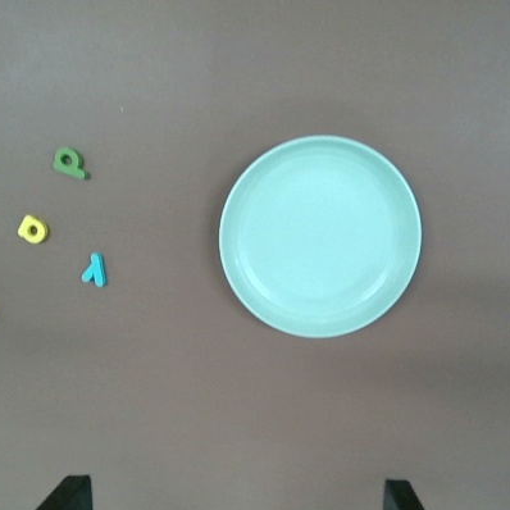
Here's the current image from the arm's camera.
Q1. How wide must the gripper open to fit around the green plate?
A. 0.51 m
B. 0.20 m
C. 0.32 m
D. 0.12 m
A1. B

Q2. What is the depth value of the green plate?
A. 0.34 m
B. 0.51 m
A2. B

